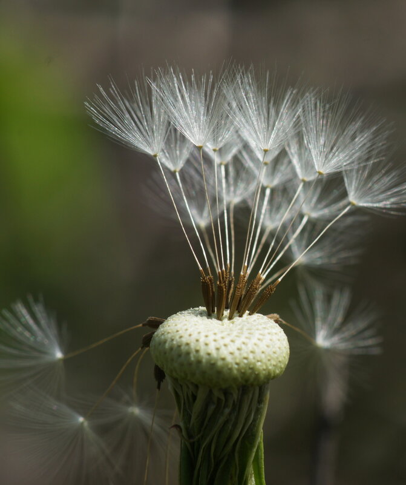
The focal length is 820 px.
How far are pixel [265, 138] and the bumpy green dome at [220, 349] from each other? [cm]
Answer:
2.1 cm.
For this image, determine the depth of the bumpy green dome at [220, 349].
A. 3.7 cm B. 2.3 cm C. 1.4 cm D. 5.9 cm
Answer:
D
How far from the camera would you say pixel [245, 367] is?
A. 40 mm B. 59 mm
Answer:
B
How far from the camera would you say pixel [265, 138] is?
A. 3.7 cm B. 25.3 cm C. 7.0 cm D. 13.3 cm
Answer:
C
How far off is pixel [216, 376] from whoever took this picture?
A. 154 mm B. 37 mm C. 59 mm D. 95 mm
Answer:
C
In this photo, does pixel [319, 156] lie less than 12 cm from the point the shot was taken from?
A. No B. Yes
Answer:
B
